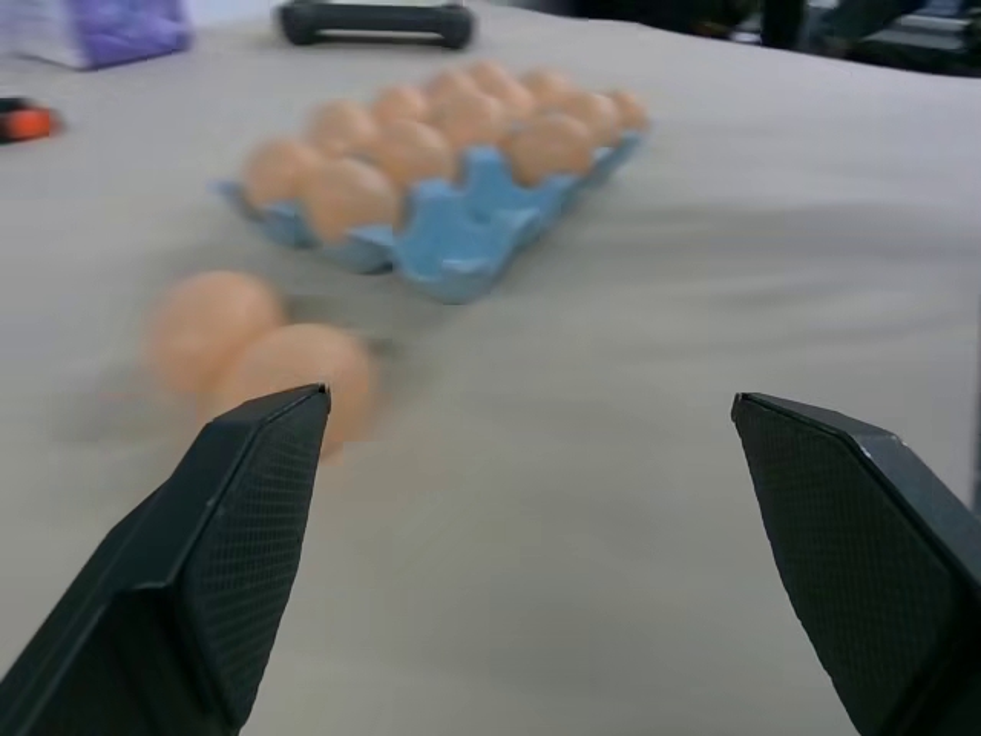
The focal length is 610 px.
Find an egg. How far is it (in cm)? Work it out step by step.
Position in the image: (216, 313)
Edge pixels: (154, 370), (258, 279)
Size in pixels = √((258 − 154)² + (370 − 279)²) = 138 px
True size ≈ 4.4 cm
Depth = focal length × true size ÷ size in pixels = 610 × 4.4 ÷ 138 = 19.4 cm
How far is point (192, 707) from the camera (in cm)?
6.2
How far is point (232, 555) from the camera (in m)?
0.07
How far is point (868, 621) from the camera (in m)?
0.07
